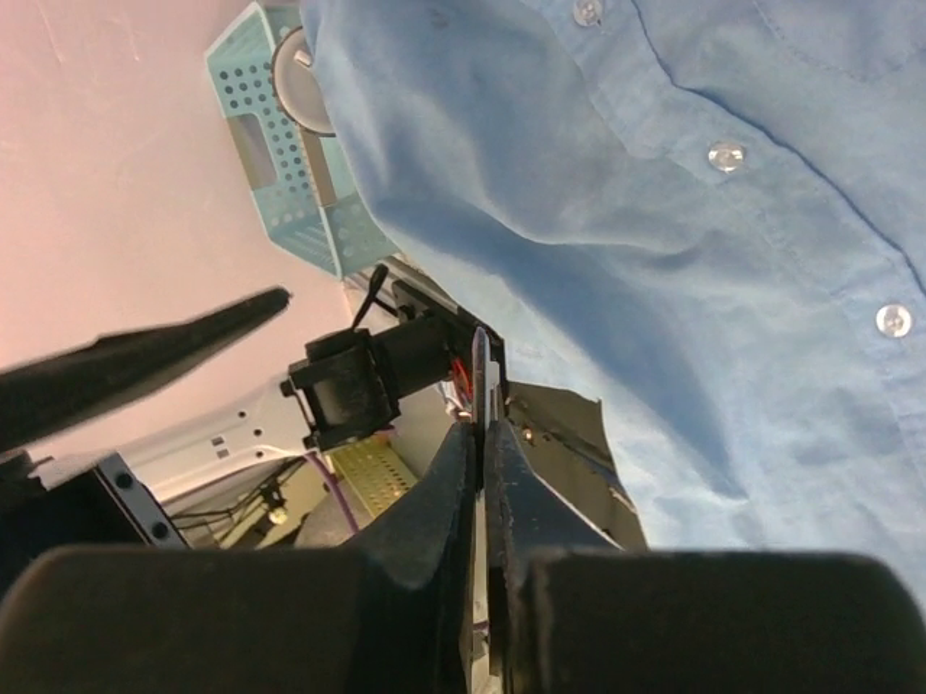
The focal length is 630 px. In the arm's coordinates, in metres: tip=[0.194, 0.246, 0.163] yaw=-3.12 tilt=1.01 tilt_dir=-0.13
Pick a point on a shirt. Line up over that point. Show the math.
Shirt: pixel (747, 195)
Going straight down, the gripper lands at: (859, 244)
Offset right in the picture ≈ -0.036 m
Offset up in the picture ≈ 0.007 m
Picture right, in the arm's axes = (cos(yaw), sin(yaw)) = (cos(-3.12), sin(-3.12)) = (-1.000, -0.022)
Picture up, in the arm's axes = (-sin(yaw), cos(yaw)) = (0.022, -1.000)
Move = offset right · picture right + offset up · picture up = -0.036 · (-1.000, -0.022) + 0.007 · (0.022, -1.000) = (0.036, -0.006) m
New position = tip + move = (0.194, 0.246) + (0.036, -0.006) = (0.230, 0.240) m
Length of the move = √(0.036² + (-0.006)²) = 0.036 m
Lined up before the move (within 0.02 m)? 0.036 ≥ 0.02, so no
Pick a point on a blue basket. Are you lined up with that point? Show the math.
Blue basket: pixel (333, 237)
Going straight down, the gripper lands at: (859, 244)
Offset right in the picture ≈ -0.338 m
Offset up in the picture ≈ -0.149 m
Picture right, in the arm's axes = (cos(yaw), sin(yaw)) = (cos(-3.12), sin(-3.12)) = (-1.000, -0.022)
Picture up, in the arm's axes = (-sin(yaw), cos(yaw)) = (0.022, -1.000)
Move = offset right · picture right + offset up · picture up = -0.338 · (-1.000, -0.022) + (-0.149) · (0.022, -1.000) = (0.335, 0.156) m
New position = tip + move = (0.194, 0.246) + (0.335, 0.156) = (0.529, 0.402) m
Length of the move = √(0.335² + 0.156²) = 0.370 m
Lined up (within 0.02 m)? 0.370 ≥ 0.02, so no
